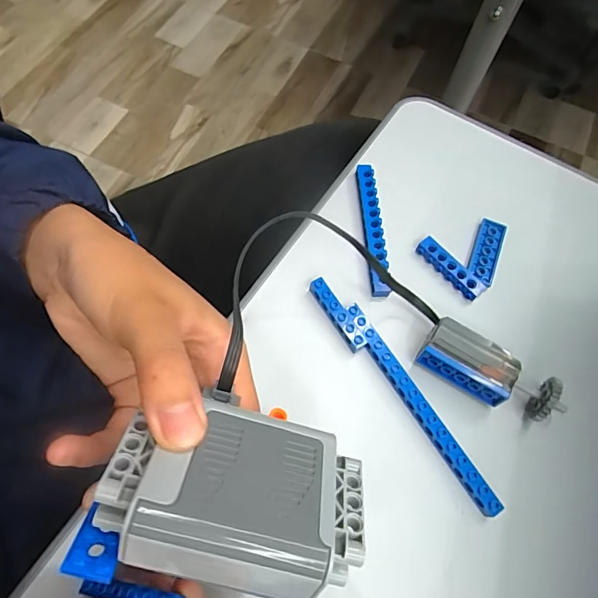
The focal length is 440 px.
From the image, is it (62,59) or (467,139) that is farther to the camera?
(62,59)

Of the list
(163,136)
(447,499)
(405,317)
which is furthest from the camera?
(163,136)

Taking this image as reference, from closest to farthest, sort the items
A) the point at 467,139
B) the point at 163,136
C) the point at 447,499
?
the point at 447,499 < the point at 467,139 < the point at 163,136

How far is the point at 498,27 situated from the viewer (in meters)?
0.626

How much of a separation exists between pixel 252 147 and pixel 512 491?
13.06 inches

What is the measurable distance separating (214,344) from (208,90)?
3.776 ft

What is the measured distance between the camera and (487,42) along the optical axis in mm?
662

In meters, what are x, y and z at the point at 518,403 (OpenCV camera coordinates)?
(0.121, 0.057, 0.243)

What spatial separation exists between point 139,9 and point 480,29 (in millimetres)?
1091

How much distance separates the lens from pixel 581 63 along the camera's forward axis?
1093 millimetres

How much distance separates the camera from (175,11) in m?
1.258

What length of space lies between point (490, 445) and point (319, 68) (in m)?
1.164

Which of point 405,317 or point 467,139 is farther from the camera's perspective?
point 467,139

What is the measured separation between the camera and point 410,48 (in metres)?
1.206

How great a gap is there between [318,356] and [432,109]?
21.1 cm

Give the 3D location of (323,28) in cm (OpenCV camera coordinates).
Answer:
(7.3, -81.4, 133.3)

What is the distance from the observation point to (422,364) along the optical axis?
245 mm

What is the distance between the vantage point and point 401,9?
4.059ft

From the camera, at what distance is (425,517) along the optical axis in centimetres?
22.0

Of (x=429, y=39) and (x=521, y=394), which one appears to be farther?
(x=429, y=39)

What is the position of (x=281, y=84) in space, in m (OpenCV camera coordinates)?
(-0.047, -0.576, 1.186)

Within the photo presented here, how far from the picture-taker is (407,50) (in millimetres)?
1207

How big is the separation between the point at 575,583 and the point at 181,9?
1491mm
